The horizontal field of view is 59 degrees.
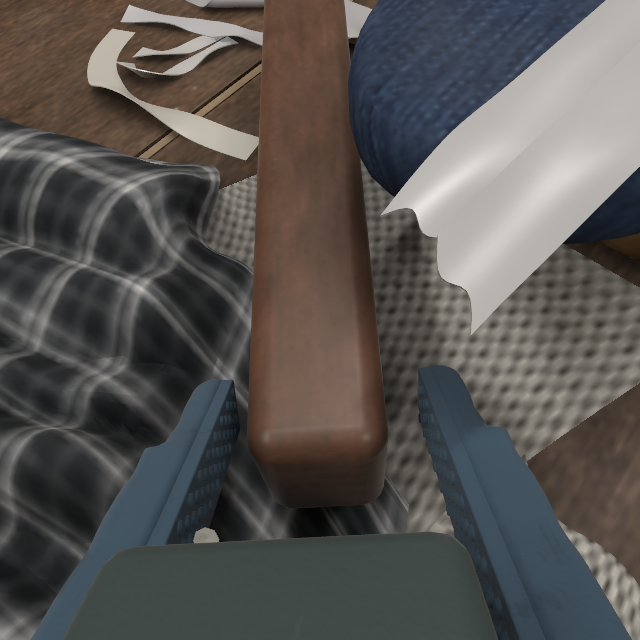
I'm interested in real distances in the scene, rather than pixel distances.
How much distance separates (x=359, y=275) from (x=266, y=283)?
26mm

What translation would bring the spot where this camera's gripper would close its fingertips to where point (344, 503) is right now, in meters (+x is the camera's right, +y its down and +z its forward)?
(0.005, 0.031, 0.000)

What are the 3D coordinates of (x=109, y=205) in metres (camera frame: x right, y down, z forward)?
(-0.076, -0.041, 0.204)

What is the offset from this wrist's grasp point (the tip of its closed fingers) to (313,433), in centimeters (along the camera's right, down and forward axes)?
(-0.4, 0.4, -3.3)

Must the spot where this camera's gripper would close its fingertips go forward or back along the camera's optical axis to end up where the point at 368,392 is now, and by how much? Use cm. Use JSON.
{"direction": "back", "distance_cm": 2.8}

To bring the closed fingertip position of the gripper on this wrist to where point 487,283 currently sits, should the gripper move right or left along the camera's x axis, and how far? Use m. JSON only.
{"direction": "right", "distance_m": 0.029}

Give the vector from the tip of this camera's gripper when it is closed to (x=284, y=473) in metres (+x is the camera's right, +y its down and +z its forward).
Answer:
(-0.011, 0.015, -0.025)

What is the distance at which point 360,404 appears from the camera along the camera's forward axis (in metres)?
0.137

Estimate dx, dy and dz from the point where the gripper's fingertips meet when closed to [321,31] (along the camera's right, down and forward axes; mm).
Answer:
(-2, -136, 56)

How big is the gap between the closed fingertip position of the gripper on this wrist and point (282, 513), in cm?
4.0

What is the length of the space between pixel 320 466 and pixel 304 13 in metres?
0.185

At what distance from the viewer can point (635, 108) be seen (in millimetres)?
117

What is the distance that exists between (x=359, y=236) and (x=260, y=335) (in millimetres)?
43

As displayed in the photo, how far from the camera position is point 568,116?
0.116 metres

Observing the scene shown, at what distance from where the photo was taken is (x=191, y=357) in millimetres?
196

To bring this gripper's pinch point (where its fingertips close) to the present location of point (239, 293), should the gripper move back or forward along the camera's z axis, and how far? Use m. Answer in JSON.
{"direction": "forward", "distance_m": 0.053}

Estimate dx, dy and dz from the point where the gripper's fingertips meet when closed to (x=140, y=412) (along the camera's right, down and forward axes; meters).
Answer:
(-0.057, 0.005, 0.005)

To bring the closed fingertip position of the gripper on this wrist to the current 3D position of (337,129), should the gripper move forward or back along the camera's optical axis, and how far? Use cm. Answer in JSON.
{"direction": "forward", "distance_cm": 2.4}

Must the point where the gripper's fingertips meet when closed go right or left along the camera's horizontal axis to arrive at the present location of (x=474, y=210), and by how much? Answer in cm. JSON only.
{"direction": "right", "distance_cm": 2.7}

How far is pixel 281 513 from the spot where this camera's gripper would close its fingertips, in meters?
0.040
